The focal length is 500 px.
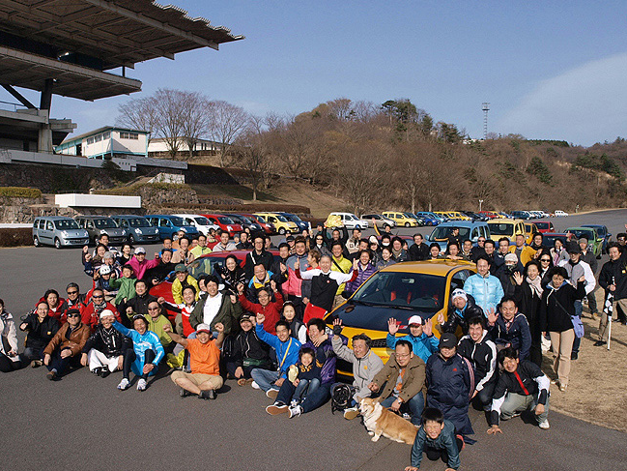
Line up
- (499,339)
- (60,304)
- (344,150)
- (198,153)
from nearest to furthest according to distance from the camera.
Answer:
(499,339) < (60,304) < (344,150) < (198,153)

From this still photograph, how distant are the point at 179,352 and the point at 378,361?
3.17 m

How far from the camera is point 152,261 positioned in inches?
400

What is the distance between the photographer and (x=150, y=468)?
4.51 metres

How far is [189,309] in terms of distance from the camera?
7811mm

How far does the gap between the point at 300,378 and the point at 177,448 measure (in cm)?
173

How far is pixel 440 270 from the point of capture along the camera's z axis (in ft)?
24.9

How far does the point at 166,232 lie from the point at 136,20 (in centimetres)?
1974

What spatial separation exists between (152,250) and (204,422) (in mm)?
21545

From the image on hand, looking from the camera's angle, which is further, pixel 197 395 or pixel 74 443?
pixel 197 395

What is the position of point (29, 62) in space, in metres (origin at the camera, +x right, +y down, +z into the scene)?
(-23.68, -14.42, 41.78)

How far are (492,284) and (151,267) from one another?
645cm

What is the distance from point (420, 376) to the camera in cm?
546

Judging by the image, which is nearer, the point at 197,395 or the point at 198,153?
the point at 197,395

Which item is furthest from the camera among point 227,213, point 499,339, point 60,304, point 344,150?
point 344,150

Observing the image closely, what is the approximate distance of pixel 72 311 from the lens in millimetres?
7460

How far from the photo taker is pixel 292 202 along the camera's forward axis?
2512 inches

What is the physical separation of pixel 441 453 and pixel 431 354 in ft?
4.33

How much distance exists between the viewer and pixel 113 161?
4812cm

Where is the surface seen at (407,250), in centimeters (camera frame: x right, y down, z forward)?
(214, 35, 1150)

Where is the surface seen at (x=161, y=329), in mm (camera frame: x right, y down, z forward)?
(-2257, 1394, 7469)

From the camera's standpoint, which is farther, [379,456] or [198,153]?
[198,153]

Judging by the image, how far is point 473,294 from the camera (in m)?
7.29
